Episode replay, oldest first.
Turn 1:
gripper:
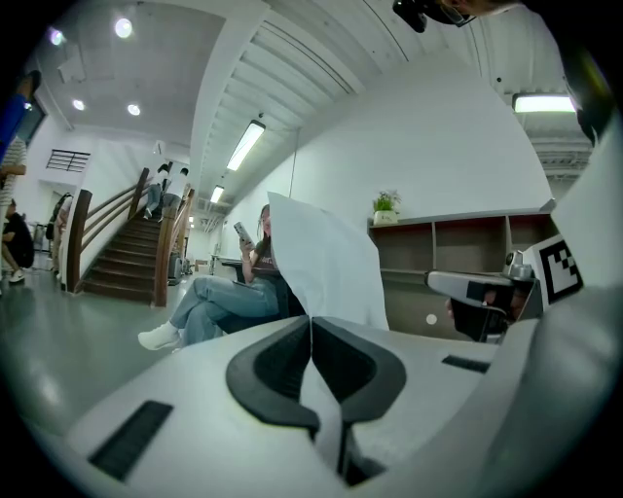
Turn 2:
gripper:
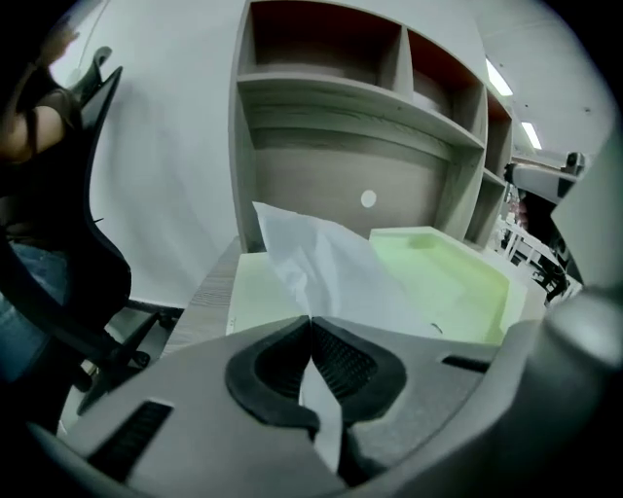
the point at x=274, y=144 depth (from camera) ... 11.7 inches
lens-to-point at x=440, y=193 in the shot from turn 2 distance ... 16.1 inches
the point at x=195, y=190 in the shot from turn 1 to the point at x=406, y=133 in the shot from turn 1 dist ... 182.5 inches
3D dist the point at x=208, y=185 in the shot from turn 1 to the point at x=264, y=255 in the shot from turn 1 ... 158.9 inches
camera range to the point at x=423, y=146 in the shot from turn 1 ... 25.8 inches
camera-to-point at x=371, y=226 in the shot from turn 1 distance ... 28.7 inches
